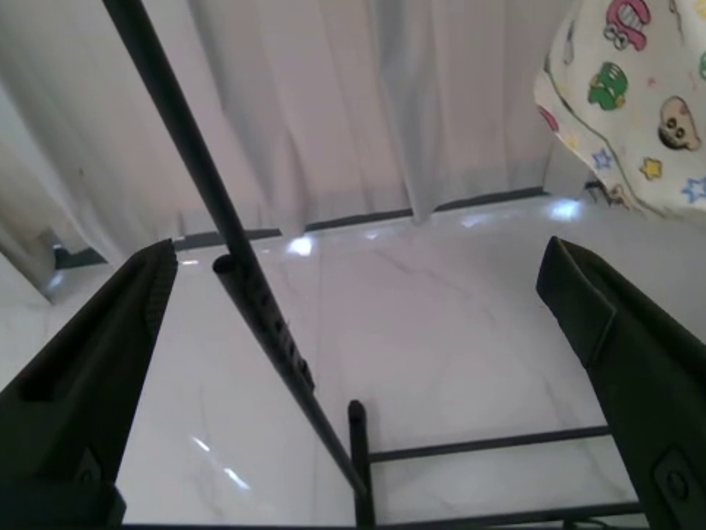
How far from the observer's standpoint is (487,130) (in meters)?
1.309

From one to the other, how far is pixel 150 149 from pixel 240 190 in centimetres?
27.2

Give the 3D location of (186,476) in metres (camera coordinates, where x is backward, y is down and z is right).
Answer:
(-1.072, 0.490, -0.387)

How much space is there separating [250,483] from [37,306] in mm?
988

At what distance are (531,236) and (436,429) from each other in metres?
0.612

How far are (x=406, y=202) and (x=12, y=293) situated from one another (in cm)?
129.1

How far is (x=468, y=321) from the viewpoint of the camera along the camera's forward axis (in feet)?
3.974

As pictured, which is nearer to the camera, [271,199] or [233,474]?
[233,474]

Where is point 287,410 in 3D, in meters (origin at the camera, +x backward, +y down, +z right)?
(-1.131, 0.347, -0.158)

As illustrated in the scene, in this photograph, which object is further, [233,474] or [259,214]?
[259,214]

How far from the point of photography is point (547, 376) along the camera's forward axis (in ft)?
3.576

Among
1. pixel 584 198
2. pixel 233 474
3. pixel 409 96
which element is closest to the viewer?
pixel 233 474

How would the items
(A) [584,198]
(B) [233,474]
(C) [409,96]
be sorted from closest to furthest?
(B) [233,474]
(C) [409,96]
(A) [584,198]

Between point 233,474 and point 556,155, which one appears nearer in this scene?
point 233,474

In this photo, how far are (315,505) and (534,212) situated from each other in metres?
0.973

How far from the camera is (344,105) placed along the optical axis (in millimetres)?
1231

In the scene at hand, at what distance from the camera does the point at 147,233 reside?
4.858ft

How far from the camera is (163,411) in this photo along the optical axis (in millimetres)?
1187

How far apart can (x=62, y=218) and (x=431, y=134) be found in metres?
1.152

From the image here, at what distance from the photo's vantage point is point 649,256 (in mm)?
1245

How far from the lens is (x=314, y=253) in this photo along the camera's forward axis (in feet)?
4.726

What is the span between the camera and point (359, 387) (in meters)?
1.144

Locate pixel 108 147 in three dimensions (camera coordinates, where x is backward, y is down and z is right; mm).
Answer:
(-1248, -318, -666)
